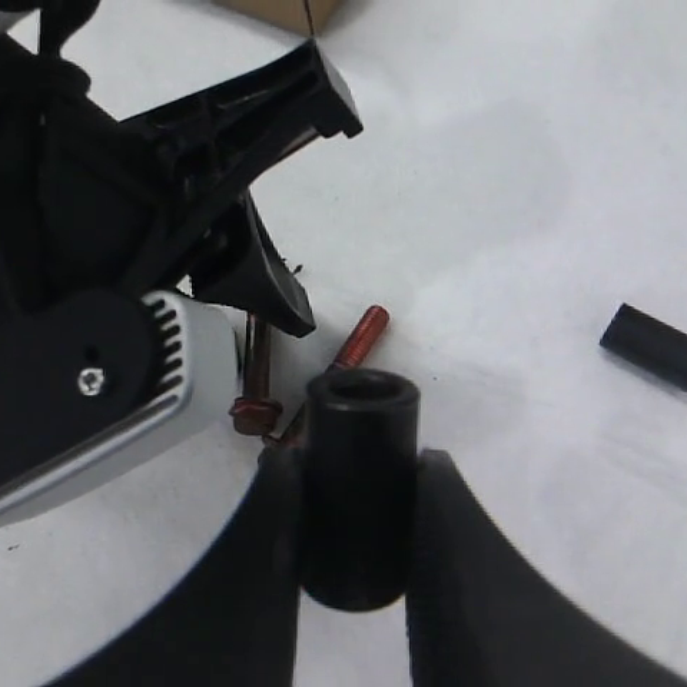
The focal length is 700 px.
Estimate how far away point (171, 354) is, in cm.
13.3
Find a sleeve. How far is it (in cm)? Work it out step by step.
Position in the image: (359, 493)
Opposite edges: (349, 611), (362, 368)
Apparent size = sqrt((362 - 349)^2 + (611 - 368)^2) = 243 px
True size: about 3.9 cm
Depth = focal length * true size / apparent size = 700 * 3.9 / 243 = 11.2 cm
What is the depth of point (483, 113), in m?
0.307
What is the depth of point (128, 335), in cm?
12.8
